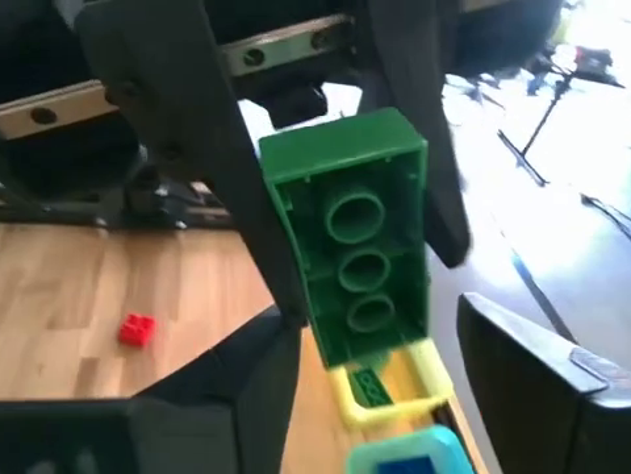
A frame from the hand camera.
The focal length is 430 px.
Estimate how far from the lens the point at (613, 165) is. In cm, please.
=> 353.4 centimetres.
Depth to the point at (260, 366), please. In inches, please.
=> 2.8 inches.
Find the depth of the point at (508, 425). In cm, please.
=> 7.7 centimetres.
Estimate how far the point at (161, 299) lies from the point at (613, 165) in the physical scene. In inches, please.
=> 163.0 inches.
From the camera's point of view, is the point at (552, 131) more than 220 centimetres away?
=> Yes.
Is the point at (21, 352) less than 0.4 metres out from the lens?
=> No.
